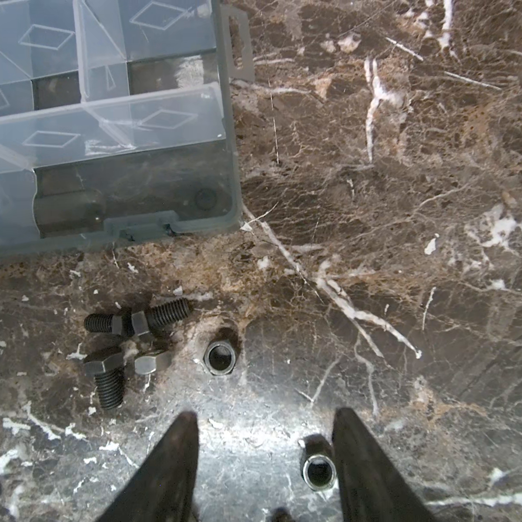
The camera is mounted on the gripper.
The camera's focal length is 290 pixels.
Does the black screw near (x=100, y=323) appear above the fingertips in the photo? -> yes
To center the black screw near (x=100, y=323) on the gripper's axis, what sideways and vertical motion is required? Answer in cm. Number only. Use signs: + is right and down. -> [-10.9, 3.3]
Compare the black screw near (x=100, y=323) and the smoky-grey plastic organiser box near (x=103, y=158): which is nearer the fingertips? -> black screw
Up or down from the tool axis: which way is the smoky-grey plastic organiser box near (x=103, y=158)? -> up
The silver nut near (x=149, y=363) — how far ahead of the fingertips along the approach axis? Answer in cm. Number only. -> 7.0
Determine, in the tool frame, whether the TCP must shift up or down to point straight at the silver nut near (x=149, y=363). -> down
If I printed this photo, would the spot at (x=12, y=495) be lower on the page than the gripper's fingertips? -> yes
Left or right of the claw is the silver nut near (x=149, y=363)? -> left
